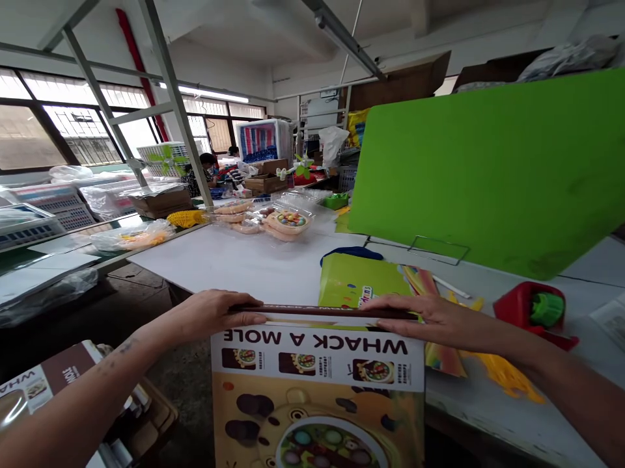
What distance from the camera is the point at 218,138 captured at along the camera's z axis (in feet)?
15.728

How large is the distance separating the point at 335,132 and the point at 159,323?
253.1 centimetres

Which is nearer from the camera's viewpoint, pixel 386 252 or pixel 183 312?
pixel 183 312

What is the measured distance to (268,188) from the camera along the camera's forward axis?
1551 mm

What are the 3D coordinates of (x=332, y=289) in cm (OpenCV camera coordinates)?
(5.1, 21.0, 60.4)

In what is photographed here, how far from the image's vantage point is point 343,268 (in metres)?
0.700

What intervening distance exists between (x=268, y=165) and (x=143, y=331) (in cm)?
191.3

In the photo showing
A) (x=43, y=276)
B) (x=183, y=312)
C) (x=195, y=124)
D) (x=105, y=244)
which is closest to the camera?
(x=183, y=312)

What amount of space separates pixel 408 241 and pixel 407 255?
99mm

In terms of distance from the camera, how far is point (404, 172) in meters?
0.723

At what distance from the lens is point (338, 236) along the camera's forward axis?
0.973 m

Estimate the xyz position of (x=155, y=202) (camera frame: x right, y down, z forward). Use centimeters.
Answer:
(-100.1, -26.8, 111.5)

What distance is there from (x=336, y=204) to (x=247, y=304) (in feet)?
3.769

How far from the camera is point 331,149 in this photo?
2.313m

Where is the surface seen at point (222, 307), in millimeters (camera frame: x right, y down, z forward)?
(-116, 127, 245)

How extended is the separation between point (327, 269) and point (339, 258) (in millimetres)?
73

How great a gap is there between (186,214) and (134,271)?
121.5 centimetres

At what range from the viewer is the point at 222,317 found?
0.783 ft

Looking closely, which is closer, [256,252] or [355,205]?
[256,252]

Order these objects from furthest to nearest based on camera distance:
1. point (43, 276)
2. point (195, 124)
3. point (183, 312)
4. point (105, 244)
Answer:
point (195, 124) > point (105, 244) > point (43, 276) > point (183, 312)

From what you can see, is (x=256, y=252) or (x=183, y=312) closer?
(x=183, y=312)

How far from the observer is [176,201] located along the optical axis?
1.286 m

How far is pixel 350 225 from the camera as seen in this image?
0.959m
